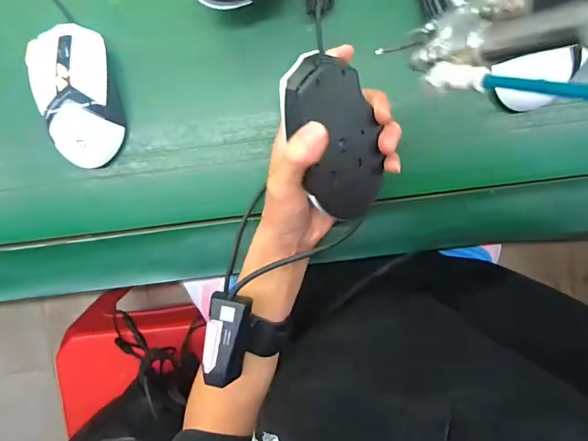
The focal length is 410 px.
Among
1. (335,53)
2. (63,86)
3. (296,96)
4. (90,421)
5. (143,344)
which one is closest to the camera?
(296,96)

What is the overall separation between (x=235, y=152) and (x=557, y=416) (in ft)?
1.057

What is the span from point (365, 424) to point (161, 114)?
31.7 cm

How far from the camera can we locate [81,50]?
36.1cm

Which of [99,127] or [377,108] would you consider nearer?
[377,108]

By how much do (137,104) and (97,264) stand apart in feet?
0.573

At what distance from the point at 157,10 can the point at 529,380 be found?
1.414ft

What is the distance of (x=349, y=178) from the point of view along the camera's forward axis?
31.0cm

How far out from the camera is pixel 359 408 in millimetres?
300

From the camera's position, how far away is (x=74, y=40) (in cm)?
36.2

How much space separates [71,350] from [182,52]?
1.904ft

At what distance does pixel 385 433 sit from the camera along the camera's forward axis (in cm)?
26.6

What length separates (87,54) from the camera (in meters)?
0.363

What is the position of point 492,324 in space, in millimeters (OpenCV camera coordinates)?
(183, 96, 381)

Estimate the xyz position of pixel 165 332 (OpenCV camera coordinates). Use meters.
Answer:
(-0.198, 0.171, 0.636)

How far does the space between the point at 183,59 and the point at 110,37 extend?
0.238ft

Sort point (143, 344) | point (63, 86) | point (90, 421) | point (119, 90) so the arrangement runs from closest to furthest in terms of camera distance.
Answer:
point (63, 86) → point (119, 90) → point (143, 344) → point (90, 421)

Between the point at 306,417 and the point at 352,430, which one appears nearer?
the point at 352,430

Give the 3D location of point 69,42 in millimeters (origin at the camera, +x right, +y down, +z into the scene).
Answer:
(-197, -156, 362)

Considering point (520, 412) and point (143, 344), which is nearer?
point (520, 412)

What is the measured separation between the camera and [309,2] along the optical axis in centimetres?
36.5

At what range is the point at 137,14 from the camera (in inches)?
15.06

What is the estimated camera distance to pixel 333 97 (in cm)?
28.2
